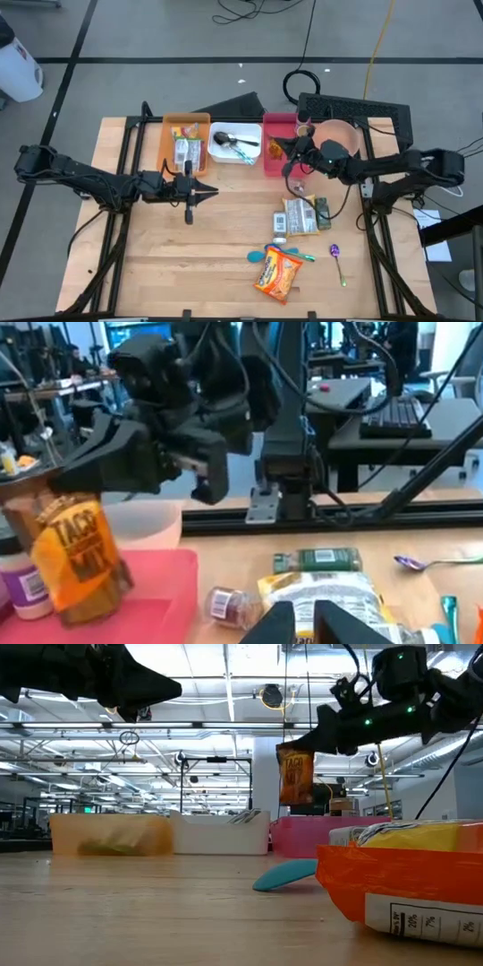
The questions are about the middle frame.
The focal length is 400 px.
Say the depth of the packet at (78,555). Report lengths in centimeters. 31.1
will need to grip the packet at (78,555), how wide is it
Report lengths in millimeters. 60
